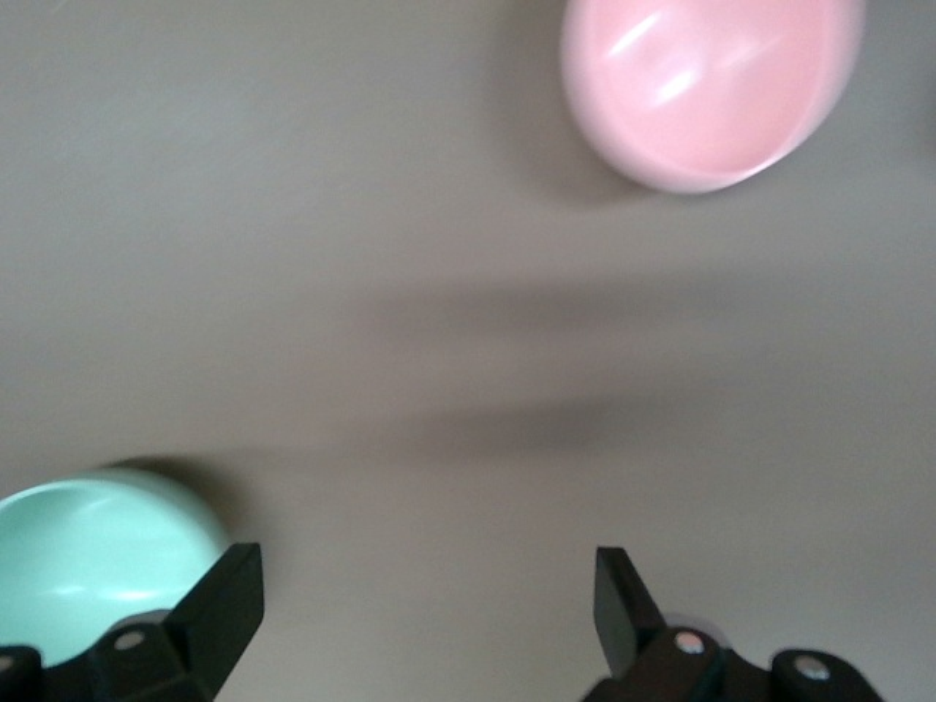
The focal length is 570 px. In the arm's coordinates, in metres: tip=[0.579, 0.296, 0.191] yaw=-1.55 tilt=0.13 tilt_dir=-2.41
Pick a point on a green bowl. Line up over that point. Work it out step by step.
Green bowl: at (88, 550)
Going straight down, the gripper lands at: (424, 383)
Gap right in the picture ≈ -0.207 m
Gap up in the picture ≈ -0.094 m
Picture right, in the arm's axes = (cos(yaw), sin(yaw)) = (cos(-1.55), sin(-1.55)) = (0.021, -1.000)
Picture up, in the arm's axes = (-sin(yaw), cos(yaw)) = (1.000, 0.021)
Move = gap right × picture right + gap up × picture up = -0.207 × (0.021, -1.000) + (-0.094) × (1.000, 0.021) = (-0.098, 0.205) m
Goal = tip + move = (0.579, 0.296) + (-0.098, 0.205) = (0.481, 0.501) m
Length of the move = √((-0.098)² + 0.205²) = 0.227 m
Already lined up (within 0.02 m)? 0.227 ≥ 0.02, so no
